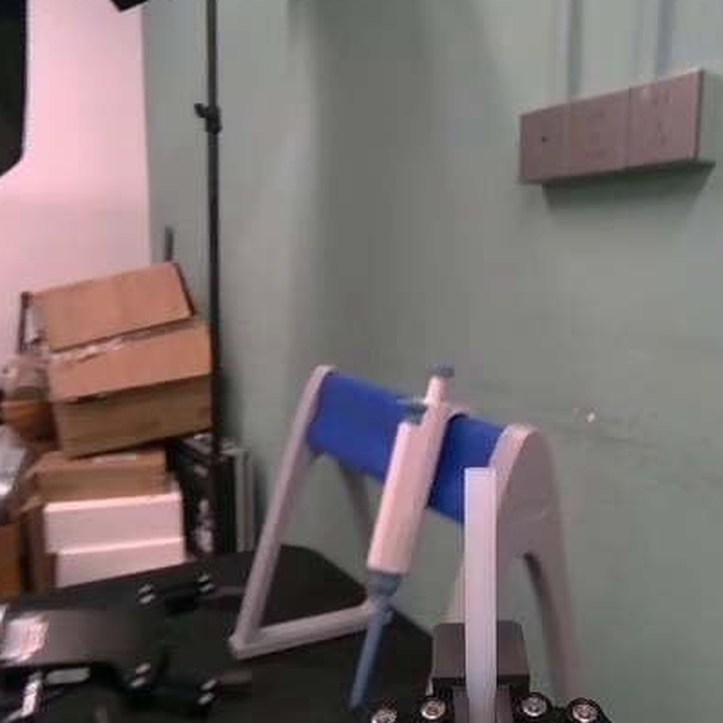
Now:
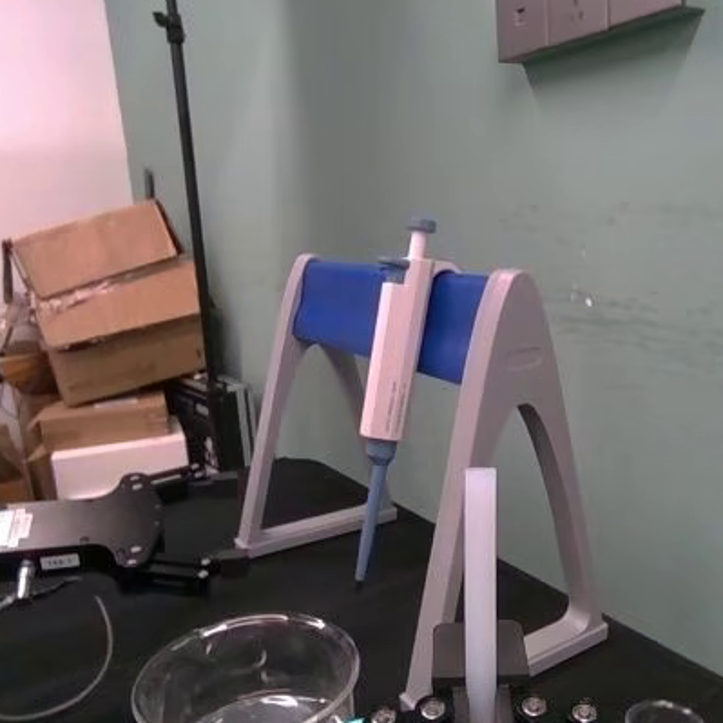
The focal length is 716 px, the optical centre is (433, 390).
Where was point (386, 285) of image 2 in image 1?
[404, 425]
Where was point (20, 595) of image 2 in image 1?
[26, 712]
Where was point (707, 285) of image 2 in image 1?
[706, 416]
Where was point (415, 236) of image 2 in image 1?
[435, 380]
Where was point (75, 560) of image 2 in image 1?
[82, 675]
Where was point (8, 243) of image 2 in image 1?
[27, 295]
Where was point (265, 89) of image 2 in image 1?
[291, 171]
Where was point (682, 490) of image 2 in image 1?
[672, 611]
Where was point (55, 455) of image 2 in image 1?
[49, 507]
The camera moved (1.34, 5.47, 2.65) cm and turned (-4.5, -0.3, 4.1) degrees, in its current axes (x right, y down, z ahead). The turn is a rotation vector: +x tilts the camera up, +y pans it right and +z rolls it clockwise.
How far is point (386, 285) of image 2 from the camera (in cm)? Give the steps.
In image 1: (404, 425)
Lens distortion: small
Without the rotation = (404, 425) rotated by (4.5, 0.3, -4.1) degrees = (408, 371)
Shift in y = 371 - 285 = 86 px
Pixels from centre = 371 - 390 = -19 px
Depth = (focal length * move down - pixels from centre * move ahead) / shift = (716 * 5.47 - (-19) * 2.65) / 86 = (3916.52 - (-50.35)) / 86 = 3966.87 / 86 = 46.1 cm
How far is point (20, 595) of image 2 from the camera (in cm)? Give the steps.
In image 1: (26, 712)
Lens distortion: small
Without the rotation = (26, 712) rotated by (4.5, 0.3, -4.1) degrees = (65, 673)
Shift in y = 673 - 595 = 78 px
Pixels from centre = 673 - 390 = 283 px
Depth = (focal length * move down - pixels from centre * move ahead) / shift = (716 * 5.47 - 283 * 2.65) / 78 = (3916.52 - 749.95) / 78 = 3166.57 / 78 = 40.6 cm
